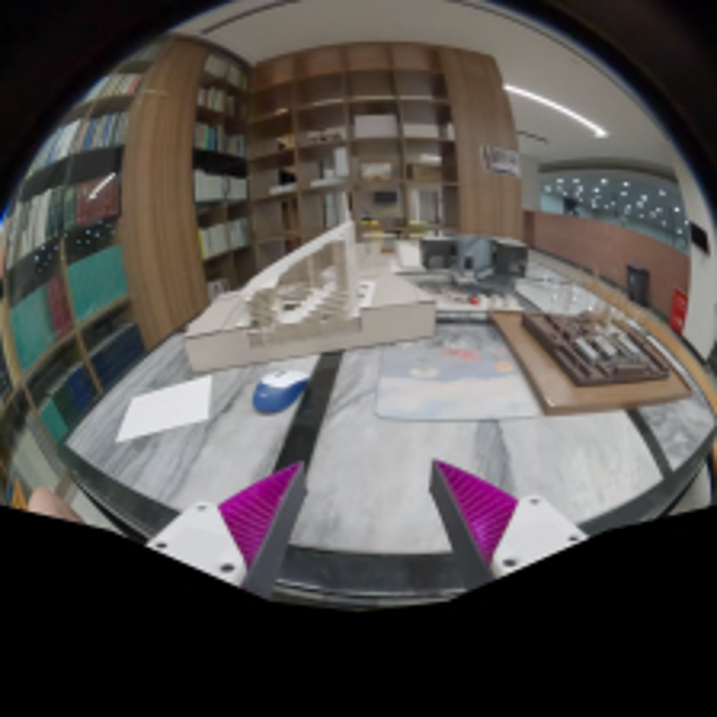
(1) Judging by depth only, is the point at <248, 152> nearer to the viewer than the grey marbled table at <401, 433>? It may not be in the frame, in which case answer "missing".
Solution: No.
(2) Distance, the long white architectural model at <305, 312> to the point at <292, 420>, in inches? It may not be in the frame, in which case answer "missing".
Solution: 9.5 inches.
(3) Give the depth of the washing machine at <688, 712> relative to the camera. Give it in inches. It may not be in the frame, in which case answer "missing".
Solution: missing
(4) If you stretched a string from the point at <561, 462> straight to the point at <148, 385>, how long would it be, in inches?
Solution: 30.9 inches.
